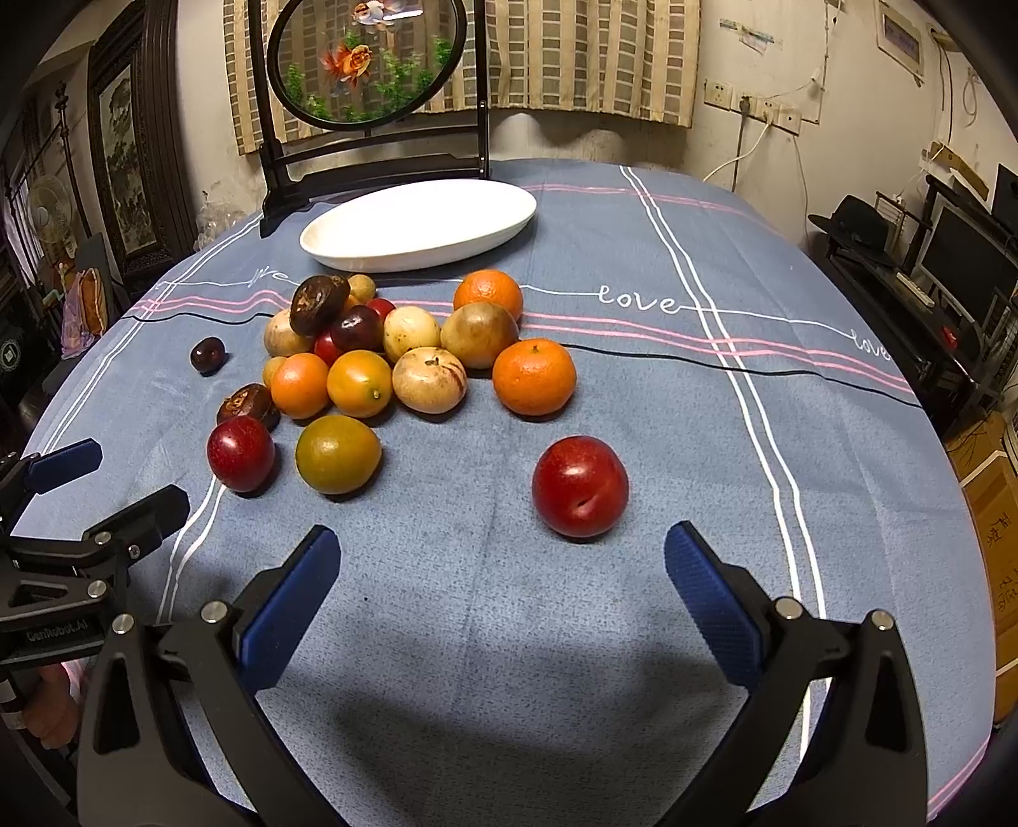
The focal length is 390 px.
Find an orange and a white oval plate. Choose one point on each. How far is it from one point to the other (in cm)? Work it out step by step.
Orange: at (535, 371), depth ≈ 19.5 cm
White oval plate: at (418, 225), depth ≈ 40.7 cm
Gap in the image plane ≈ 22.8 cm
Depth gap = 40.7 - 19.5 = 21.2 cm
Straight-line distance = √(gap in the image plane² + depth gap²) = √(22.8² + 21.2²) = 31.1 cm
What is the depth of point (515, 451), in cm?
19.5
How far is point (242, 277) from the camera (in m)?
0.364
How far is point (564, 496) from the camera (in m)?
0.147
